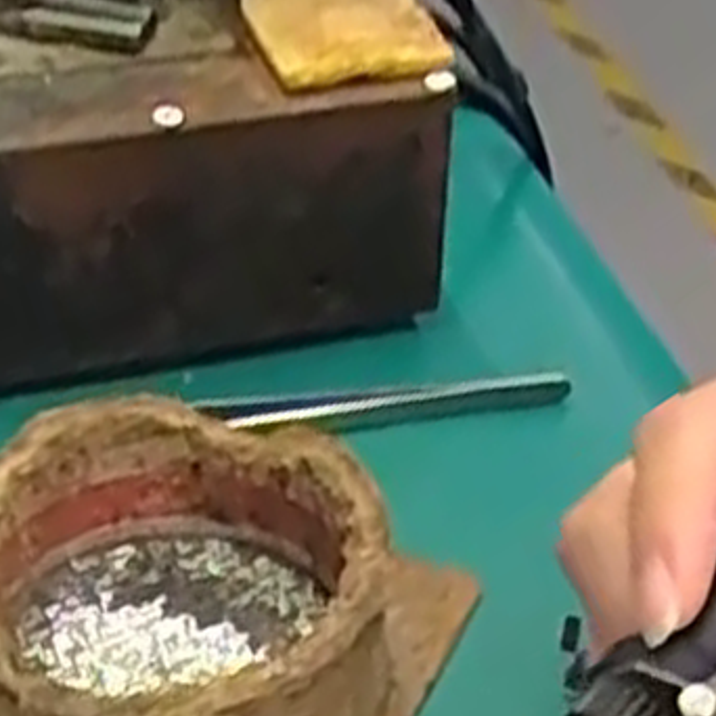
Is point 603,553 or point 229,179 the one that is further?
point 229,179

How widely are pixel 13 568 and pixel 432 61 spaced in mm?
151

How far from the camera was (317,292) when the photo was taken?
1.320 feet

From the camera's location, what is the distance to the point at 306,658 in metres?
0.278

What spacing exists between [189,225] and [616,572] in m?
0.152

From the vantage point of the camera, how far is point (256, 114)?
370 millimetres

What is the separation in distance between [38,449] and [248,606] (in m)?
0.056

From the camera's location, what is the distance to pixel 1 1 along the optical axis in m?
0.389

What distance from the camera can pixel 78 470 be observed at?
0.333m

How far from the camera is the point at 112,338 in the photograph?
1.289 ft

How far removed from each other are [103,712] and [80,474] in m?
0.073

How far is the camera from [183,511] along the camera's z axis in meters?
0.350

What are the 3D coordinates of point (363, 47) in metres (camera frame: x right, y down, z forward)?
(0.001, -0.071, 0.383)

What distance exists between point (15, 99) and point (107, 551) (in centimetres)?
10.3

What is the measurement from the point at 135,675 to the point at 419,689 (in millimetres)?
58

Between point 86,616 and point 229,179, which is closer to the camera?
point 86,616

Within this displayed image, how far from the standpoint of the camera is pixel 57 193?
1.193 feet

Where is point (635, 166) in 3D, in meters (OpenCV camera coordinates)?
(0.317, -0.217, 1.875)

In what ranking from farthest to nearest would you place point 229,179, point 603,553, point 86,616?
point 229,179 → point 86,616 → point 603,553

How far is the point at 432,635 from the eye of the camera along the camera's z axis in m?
0.336

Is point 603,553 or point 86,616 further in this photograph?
point 86,616

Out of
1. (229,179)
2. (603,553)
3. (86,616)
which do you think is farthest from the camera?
(229,179)

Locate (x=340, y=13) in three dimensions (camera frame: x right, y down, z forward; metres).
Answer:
(-0.004, -0.081, 0.394)
